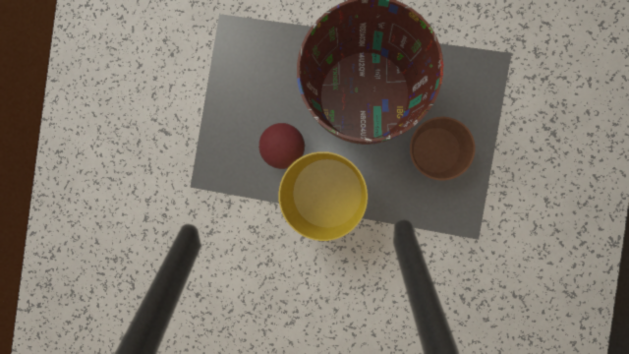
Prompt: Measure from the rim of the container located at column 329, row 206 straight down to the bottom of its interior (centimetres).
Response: 8 cm

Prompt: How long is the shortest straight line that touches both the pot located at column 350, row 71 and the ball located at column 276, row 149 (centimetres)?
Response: 3 cm

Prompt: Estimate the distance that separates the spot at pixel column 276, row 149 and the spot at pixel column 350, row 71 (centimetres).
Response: 14 cm

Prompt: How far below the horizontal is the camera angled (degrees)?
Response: 85°

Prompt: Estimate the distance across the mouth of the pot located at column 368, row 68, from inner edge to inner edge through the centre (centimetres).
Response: 13 cm

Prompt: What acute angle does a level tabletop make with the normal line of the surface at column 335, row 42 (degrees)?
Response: 8°

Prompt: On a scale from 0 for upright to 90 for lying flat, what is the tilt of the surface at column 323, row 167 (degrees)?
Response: 90°

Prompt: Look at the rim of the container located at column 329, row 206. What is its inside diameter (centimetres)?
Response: 9 cm

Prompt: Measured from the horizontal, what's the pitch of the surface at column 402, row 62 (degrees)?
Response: 78°

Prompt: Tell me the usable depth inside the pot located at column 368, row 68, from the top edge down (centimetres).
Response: 12 cm

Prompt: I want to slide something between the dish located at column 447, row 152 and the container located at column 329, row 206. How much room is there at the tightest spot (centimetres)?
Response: 6 cm

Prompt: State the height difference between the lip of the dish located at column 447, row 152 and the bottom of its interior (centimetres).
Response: 3 cm

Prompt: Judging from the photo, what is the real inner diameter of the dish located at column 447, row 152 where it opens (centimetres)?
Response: 7 cm

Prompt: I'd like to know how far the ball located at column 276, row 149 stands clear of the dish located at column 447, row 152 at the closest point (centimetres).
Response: 13 cm

